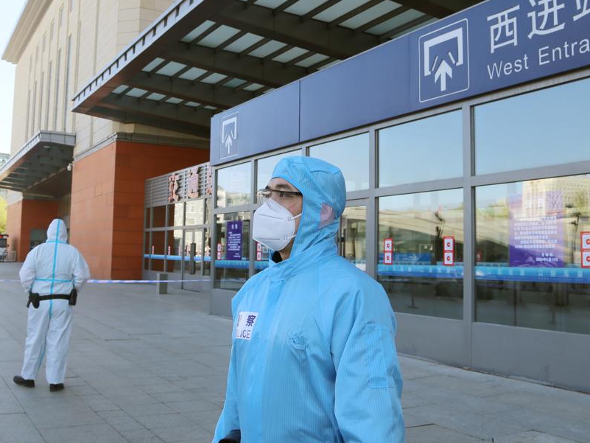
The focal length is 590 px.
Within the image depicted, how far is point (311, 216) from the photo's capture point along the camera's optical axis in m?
1.82

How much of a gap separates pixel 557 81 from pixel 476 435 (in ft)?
13.5

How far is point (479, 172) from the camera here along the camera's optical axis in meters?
7.68

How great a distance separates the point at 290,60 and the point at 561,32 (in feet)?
37.3

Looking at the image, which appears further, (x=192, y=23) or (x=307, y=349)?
(x=192, y=23)

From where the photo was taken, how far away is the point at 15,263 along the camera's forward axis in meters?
47.1

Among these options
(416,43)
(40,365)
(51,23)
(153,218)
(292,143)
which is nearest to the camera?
(40,365)

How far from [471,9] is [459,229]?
2814 millimetres

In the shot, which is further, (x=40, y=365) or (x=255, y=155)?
(x=255, y=155)

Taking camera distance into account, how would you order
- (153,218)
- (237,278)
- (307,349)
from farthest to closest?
(153,218) → (237,278) → (307,349)

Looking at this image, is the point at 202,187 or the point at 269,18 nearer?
the point at 269,18

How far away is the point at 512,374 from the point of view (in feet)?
22.8

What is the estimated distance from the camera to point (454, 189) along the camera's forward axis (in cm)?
800

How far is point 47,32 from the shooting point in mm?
38836

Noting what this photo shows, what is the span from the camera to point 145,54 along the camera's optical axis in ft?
54.6

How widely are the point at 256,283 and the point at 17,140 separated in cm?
5349

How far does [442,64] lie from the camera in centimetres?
793

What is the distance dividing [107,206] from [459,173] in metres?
19.9

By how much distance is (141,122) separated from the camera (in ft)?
78.8

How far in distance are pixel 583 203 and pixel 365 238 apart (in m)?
3.50

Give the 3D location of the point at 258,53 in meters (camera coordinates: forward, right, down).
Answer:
(16.78, -1.05, -4.76)

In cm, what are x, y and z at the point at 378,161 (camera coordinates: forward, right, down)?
(916, 128, -92)

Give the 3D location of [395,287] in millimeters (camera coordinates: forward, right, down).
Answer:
(8835, 1488, 978)
